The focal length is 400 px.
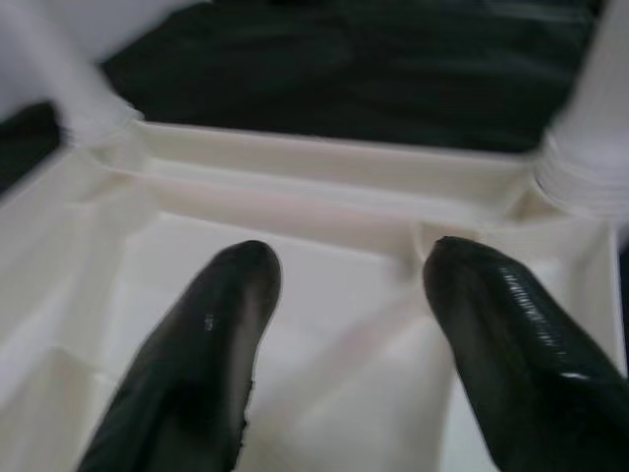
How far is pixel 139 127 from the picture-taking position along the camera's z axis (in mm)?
270

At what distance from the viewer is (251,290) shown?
0.079 meters

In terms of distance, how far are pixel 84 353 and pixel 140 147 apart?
14.1 centimetres

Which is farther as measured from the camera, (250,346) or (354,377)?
(354,377)

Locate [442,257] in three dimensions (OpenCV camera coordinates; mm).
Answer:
(28, 4, 87)

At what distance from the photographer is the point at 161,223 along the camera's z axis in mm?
255

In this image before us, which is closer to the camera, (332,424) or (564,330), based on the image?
(564,330)

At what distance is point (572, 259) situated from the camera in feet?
0.547

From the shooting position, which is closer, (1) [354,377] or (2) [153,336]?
(2) [153,336]

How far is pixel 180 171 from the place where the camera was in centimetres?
27.3

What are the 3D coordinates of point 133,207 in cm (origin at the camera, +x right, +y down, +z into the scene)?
(-11.7, -2.1, 25.8)

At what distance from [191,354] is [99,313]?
0.185 metres

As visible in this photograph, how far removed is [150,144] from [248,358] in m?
0.241

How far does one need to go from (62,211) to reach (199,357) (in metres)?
0.246

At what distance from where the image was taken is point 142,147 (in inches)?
10.84

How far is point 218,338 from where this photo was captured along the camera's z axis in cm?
6.4

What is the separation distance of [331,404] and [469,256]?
0.104 m

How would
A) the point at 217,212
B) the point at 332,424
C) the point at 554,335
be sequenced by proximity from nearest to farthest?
the point at 554,335
the point at 332,424
the point at 217,212

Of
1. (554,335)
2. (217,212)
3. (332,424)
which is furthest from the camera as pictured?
(217,212)

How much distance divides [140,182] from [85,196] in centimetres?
3.6

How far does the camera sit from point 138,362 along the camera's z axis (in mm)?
62

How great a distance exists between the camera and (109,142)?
258 millimetres

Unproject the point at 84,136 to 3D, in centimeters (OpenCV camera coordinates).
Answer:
(-14.3, -6.5, 24.7)
